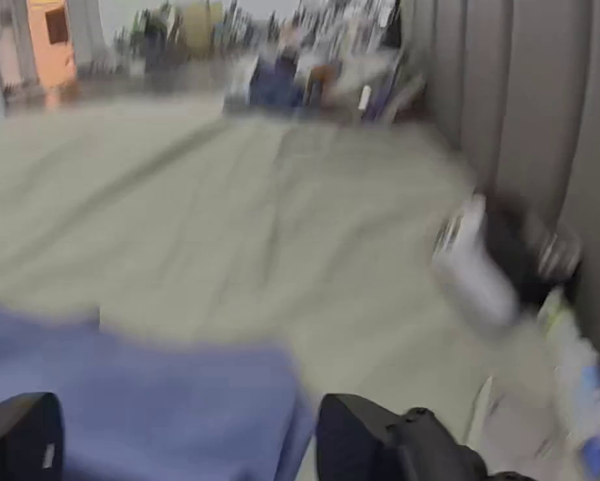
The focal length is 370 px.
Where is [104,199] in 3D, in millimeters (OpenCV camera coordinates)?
(-283, -63, 485)

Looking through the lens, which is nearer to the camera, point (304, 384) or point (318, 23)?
point (304, 384)

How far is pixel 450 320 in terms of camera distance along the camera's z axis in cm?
32.8

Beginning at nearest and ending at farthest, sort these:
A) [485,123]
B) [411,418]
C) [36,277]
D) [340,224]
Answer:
1. [411,418]
2. [36,277]
3. [340,224]
4. [485,123]

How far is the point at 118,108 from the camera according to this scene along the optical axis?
1.09 meters

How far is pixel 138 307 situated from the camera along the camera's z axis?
0.31m

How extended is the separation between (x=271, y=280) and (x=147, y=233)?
0.555 ft

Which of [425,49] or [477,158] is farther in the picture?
[425,49]

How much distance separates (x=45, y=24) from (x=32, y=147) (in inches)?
285.67

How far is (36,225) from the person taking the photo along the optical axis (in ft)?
1.35

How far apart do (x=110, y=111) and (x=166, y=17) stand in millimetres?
6376

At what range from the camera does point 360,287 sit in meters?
0.36

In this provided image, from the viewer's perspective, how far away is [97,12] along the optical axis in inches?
214.09

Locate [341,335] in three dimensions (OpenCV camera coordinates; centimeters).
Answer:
(3.7, 7.8, 30.5)

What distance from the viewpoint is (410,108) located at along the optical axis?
804 mm

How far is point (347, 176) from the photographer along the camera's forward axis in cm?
58.6

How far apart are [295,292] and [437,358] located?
0.14 m

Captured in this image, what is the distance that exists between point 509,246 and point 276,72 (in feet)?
2.87

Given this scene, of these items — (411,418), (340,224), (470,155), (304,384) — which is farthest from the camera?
(470,155)

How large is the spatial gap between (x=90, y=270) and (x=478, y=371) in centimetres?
38.2

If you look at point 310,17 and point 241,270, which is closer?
point 241,270

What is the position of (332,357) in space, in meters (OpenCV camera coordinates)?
(0.028, 0.090, 0.285)

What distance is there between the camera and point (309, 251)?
0.40 metres
